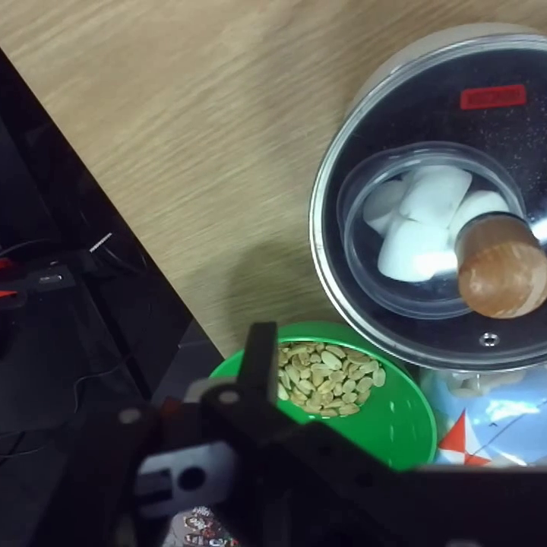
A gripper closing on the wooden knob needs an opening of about 32 mm.
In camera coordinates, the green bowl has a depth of 371 mm.
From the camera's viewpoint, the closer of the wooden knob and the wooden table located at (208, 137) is the wooden knob.
